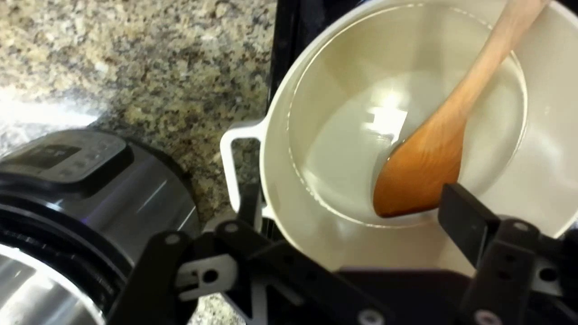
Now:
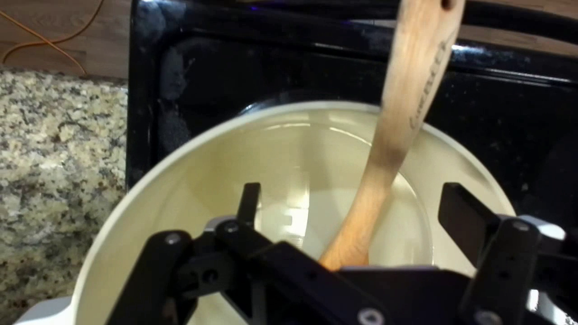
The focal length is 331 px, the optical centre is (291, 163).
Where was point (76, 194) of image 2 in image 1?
[226, 63]
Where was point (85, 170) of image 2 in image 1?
[233, 43]
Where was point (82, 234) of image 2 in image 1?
[229, 95]
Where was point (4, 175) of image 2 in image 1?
[177, 43]
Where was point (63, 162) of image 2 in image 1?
[217, 35]
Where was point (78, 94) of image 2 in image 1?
out of view
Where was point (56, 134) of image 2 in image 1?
[213, 11]
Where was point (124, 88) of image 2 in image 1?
out of view
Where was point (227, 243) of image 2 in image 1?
on the gripper
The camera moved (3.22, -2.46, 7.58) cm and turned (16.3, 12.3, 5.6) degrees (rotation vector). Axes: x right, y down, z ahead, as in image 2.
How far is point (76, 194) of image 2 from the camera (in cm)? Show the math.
Match in image 1: (226, 63)
Lens distortion: small
With the camera's turn undone = (226, 63) rotated by (-16.3, -12.3, -5.6) degrees = (147, 167)
Disparity in x = 147 − 76 = 71 px
Pixels from centre = 147 − 291 = -144 px
Depth = (focal length × move right − pixels from centre × move ahead) / disparity = (331 × 3.22 − (-144) × 7.58) / 71 = (1065.82 − (-1091.52)) / 71 = 2157.34 / 71 = 30.4 cm
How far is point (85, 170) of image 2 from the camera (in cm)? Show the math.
Match in image 1: (233, 43)
Lens distortion: small
With the camera's turn undone = (233, 43) rotated by (-16.3, -12.3, -5.6) degrees = (154, 148)
Disparity in x = 154 − 85 = 69 px
Pixels from centre = 154 − 291 = -137 px
Depth = (focal length × move right − pixels from centre × move ahead) / disparity = (331 × 3.22 − (-137) × 7.58) / 69 = (1065.82 − (-1038.46)) / 69 = 2104.28 / 69 = 30.5 cm
